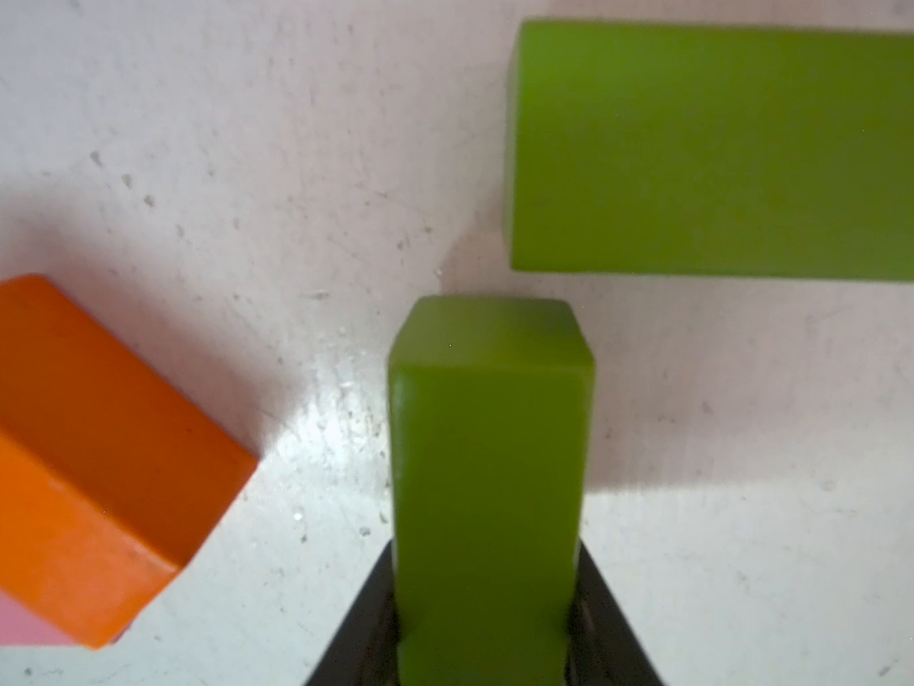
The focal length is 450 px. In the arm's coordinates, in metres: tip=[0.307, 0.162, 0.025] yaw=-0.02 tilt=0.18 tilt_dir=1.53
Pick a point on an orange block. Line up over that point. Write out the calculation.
Orange block: at (49, 464)
Going straight down, the gripper lands at: (493, 559)
Gap right in the picture ≈ -0.075 m
Gap up in the picture ≈ 0.031 m
Picture right, in the arm's axes = (cos(yaw), sin(yaw)) = (cos(-0.02), sin(-0.02)) = (1.000, -0.020)
Picture up, in the arm's axes = (-sin(yaw), cos(yaw)) = (0.020, 1.000)
Move = gap right × picture right + gap up × picture up = -0.075 × (1.000, -0.020) + 0.031 × (0.020, 1.000) = (-0.074, 0.033) m
Target = tip + move = (0.307, 0.162) + (-0.074, 0.033) = (0.233, 0.195) m
Distance to move = √((-0.074)² + 0.033²) = 0.081 m
Lined up before moving (within 0.02 m)? 0.081 ≥ 0.02, so no
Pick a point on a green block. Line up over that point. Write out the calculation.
Green block: at (709, 151)
Going straight down, the gripper lands at: (493, 559)
Gap right in the picture ≈ 0.027 m
Gap up in the picture ≈ 0.078 m
Picture right, in the arm's axes = (cos(yaw), sin(yaw)) = (cos(-0.02), sin(-0.02)) = (1.000, -0.020)
Picture up, in the arm's axes = (-sin(yaw), cos(yaw)) = (0.020, 1.000)
Move = gap right × picture right + gap up × picture up = 0.027 × (1.000, -0.020) + 0.078 × (0.020, 1.000) = (0.029, 0.077) m
Target = tip + move = (0.307, 0.162) + (0.029, 0.077) = (0.336, 0.239) m
Distance to move = √(0.029² + 0.077²) = 0.082 m
Lined up before moving (within 0.02 m)? 0.082 ≥ 0.02, so no
